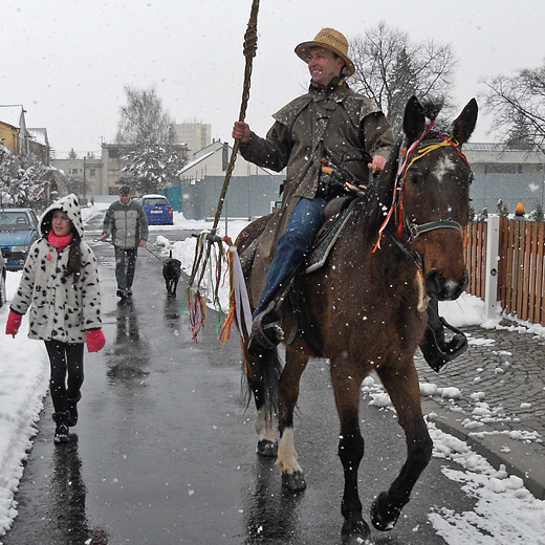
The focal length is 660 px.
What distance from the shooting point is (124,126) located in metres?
75.9

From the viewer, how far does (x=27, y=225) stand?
62.5ft

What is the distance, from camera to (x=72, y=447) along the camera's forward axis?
5.32 meters

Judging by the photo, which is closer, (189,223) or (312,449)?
(312,449)

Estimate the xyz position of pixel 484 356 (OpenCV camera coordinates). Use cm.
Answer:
(255, 101, 801)

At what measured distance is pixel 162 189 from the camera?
66077mm

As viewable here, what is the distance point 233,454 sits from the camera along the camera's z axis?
5.20 metres

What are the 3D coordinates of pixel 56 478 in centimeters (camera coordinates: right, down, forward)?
(-153, 145, 470)

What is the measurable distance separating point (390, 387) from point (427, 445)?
15.0 inches

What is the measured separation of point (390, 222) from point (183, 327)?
7.15m

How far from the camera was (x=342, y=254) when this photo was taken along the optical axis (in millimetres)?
3905

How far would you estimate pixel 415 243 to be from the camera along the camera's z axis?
3177mm

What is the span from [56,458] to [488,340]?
19.5 ft

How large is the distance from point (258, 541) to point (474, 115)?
104 inches

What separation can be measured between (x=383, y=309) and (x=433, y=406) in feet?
9.26

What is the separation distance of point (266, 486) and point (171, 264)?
8.94 meters

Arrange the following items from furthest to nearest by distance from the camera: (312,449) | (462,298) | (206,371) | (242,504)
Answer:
(462,298)
(206,371)
(312,449)
(242,504)

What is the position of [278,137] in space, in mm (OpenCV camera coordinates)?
(42, -984, 4832)

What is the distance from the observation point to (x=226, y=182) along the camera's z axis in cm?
530

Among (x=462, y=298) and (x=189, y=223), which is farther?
(x=189, y=223)

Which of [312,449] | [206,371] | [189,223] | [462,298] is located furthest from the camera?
[189,223]

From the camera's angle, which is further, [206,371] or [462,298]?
[462,298]

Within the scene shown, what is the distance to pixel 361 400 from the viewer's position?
21.3 ft
